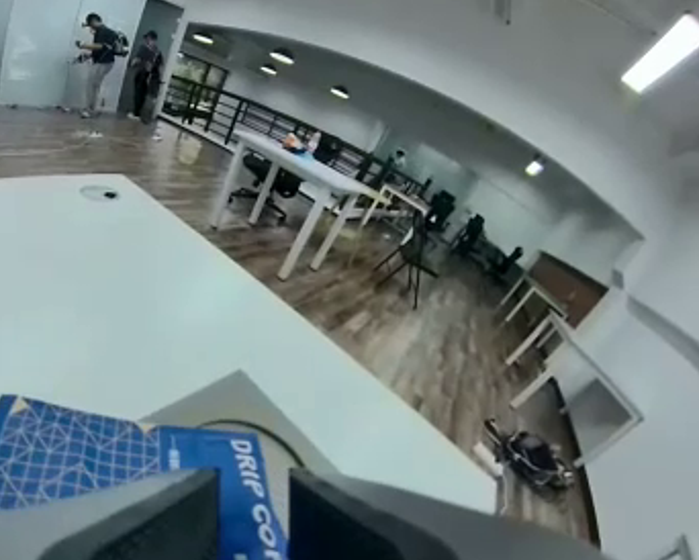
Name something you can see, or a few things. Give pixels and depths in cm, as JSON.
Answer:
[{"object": "grey tray", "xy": [260, 399], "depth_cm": 16.6}, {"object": "blue drip-coffee packet", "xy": [129, 473], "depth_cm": 7.9}]

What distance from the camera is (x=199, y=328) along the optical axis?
0.28 m

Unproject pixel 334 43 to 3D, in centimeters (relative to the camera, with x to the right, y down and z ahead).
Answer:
(-2.1, -331.9, 396.0)

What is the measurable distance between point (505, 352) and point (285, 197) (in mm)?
2983

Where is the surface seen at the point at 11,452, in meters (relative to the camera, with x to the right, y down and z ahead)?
(-0.107, 0.056, 0.051)

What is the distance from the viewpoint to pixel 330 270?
2.62 m

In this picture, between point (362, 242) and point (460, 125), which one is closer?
point (362, 242)

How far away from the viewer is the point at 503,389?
8.836 feet

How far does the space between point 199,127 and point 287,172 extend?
3.62 metres

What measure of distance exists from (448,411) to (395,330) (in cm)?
73.3

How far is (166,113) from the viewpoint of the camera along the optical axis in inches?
194.64

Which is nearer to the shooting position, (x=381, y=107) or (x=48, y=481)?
(x=48, y=481)

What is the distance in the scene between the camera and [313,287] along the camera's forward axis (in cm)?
222.0

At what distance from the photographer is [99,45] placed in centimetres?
311.4

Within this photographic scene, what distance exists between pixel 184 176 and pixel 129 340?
3347 mm

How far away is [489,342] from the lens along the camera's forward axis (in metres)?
3.52

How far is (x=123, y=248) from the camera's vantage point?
0.31 m

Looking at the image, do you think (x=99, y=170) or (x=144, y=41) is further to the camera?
(x=144, y=41)
